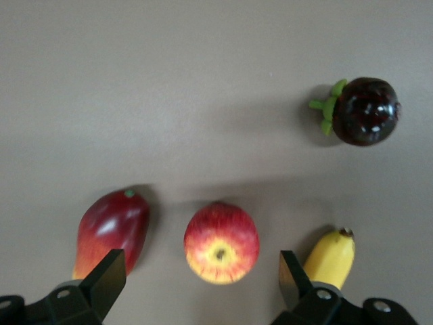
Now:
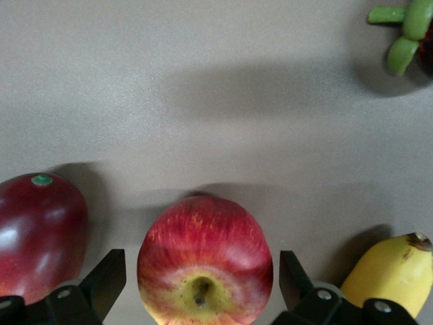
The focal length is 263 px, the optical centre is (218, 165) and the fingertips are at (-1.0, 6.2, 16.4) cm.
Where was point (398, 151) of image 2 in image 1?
[332, 179]
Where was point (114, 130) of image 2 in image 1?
[164, 165]
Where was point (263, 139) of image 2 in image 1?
[253, 171]
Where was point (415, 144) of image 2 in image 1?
[342, 175]
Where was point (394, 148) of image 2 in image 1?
[329, 177]
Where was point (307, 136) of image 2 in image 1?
[279, 169]
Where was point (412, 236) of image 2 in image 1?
[342, 230]
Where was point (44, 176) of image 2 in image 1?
[130, 191]
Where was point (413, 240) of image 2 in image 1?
[343, 232]
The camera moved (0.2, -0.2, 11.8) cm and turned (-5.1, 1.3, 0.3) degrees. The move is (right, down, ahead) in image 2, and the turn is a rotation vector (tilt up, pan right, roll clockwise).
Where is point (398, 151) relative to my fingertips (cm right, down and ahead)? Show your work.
Match in image 1: (332, 179)
Lens distortion: small
With the camera's turn undone = (332, 179) rotated by (5.1, -1.3, -0.3) degrees = (325, 155)
Shift in x = 325 - 398 = -73 px
Pixels from centre = 325 - 218 = 107 px
Depth = (focal length × move right - pixels from centre × move ahead) / shift = (263 × 0.2 - 107 × 11.8) / (-73) = (52.6 - 1262.6) / (-73) = -1210 / (-73) = 16.6 cm
Right of the camera = (x - centre x) × depth / focal length = (398 - 218) × 16.6 / 263 = 11.4 cm
Down from the camera = (y - centre y) × depth / focal length = (151 - 165) × 16.6 / 263 = -0.9 cm
Offset = (right, down, depth) - fingertips = (11.4, -0.9, 16.6) - (-1.0, 6.2, 16.4) = (12.4, -7.1, 0.2) cm
If I closed now, would that point be between the fingertips? no
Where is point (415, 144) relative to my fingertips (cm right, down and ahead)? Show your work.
Match in image 1: (342, 175)
Lens distortion: small
With the camera's turn undone = (342, 175) rotated by (5.1, -1.3, -0.3) degrees = (335, 151)
Shift in x = 335 - 415 = -80 px
Pixels from centre = 335 - 218 = 117 px
Depth = (focal length × move right - pixels from centre × move ahead) / shift = (263 × 0.2 - 117 × 11.8) / (-80) = (52.6 - 1380.6) / (-80) = -1328 / (-80) = 16.6 cm
Right of the camera ≈ 12.6 cm
Down from the camera ≈ -1.3 cm
Offset = (right, down, depth) - fingertips = (12.6, -1.3, 16.6) - (-1.0, 6.2, 16.4) = (13.6, -7.5, 0.2) cm
If I closed now, would that point be between the fingertips? no
